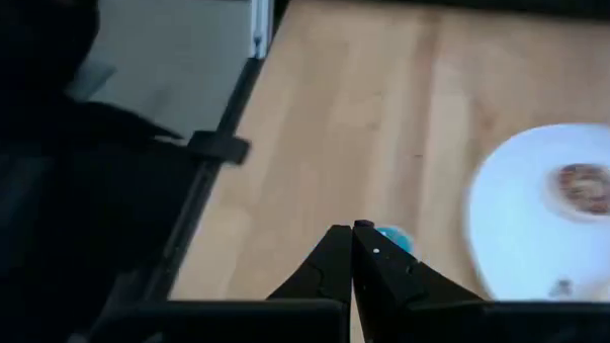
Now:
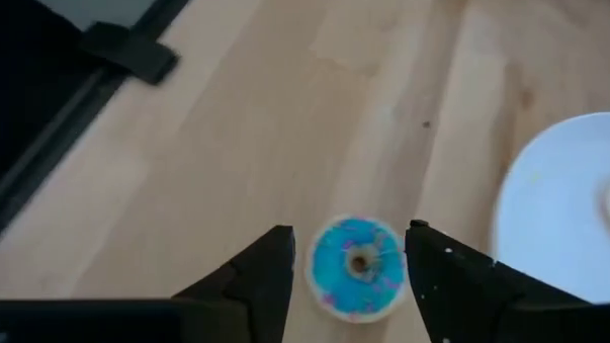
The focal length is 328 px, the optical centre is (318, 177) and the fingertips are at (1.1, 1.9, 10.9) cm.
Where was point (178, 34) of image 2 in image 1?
[245, 128]
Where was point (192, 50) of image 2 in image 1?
[257, 135]
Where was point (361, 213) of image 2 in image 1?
[383, 223]
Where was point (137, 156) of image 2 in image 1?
[240, 210]
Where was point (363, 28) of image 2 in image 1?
[364, 96]
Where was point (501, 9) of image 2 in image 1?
[462, 58]
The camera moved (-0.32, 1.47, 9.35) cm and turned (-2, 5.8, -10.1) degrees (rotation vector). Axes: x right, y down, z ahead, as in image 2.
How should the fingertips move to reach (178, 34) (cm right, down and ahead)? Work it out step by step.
Same point in image 1: (245, 128)
Lens distortion: small
Without the rotation = (245, 128) rotated by (2, -5.8, 10.1) degrees = (220, 99)
Parallax in y = 99 - 34 = 65 px
Pixels from centre = 99 - 177 = -78 px
Depth = (focal length * move down - pixels from centre * move ahead) / parallax = (328 * 1.47 - (-78) * 9.35) / 65 = (482.16 - (-729.3)) / 65 = 1211.46 / 65 = 18.6 cm
Right of the camera = (x - centre x) * depth / focal length = (178 - 318) * 18.6 / 328 = -7.9 cm
Down from the camera = (y - centre y) * depth / focal length = (34 - 177) * 18.6 / 328 = -8.1 cm
Offset = (right, down, depth) - fingertips = (-7.9, -8.1, 18.6) - (1.1, 1.9, 10.9) = (-9.0, -10.0, 7.7) cm
Would closing now pinch that exact spot? no
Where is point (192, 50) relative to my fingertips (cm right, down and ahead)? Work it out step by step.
Same point in image 1: (257, 135)
Lens distortion: small
Without the rotation = (257, 135) rotated by (2, -5.8, 10.1) degrees = (231, 109)
Parallax in y = 109 - 50 = 59 px
Pixels from centre = 109 - 177 = -68 px
Depth = (focal length * move down - pixels from centre * move ahead) / parallax = (328 * 1.47 - (-68) * 9.35) / 59 = (482.16 - (-635.8)) / 59 = 1117.96 / 59 = 18.9 cm
Right of the camera = (x - centre x) * depth / focal length = (192 - 318) * 18.9 / 328 = -7.3 cm
Down from the camera = (y - centre y) * depth / focal length = (50 - 177) * 18.9 / 328 = -7.3 cm
Offset = (right, down, depth) - fingertips = (-7.3, -7.3, 18.9) - (1.1, 1.9, 10.9) = (-8.4, -9.2, 8.0) cm
Would closing now pinch that exact spot? no
